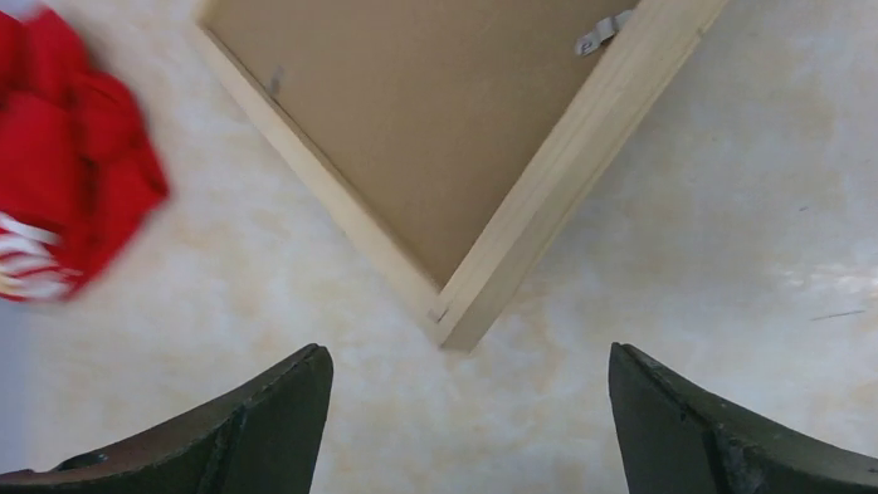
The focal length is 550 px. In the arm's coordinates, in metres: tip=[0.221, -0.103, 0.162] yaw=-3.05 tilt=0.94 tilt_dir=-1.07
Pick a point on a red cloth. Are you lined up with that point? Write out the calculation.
Red cloth: at (40, 152)
Going straight down, the gripper lands at: (607, 321)
Offset right in the image ≈ -0.373 m
Offset up in the image ≈ 0.106 m
Image right, in the arm's axes = (cos(yaw), sin(yaw)) = (cos(-3.05), sin(-3.05)) = (-0.996, -0.091)
Image up, in the arm's axes = (-sin(yaw), cos(yaw)) = (0.091, -0.996)
Move = offset right * image right + offset up * image up = -0.373 * (-0.996, -0.091) + 0.106 * (0.091, -0.996) = (0.381, -0.072) m
New position = tip + move = (0.221, -0.103) + (0.381, -0.072) = (0.602, -0.175) m
Length of the move = sqrt(0.381^2 + (-0.072)^2) = 0.388 m
Lined up (within 0.02 m)? 0.388 >= 0.02, so no
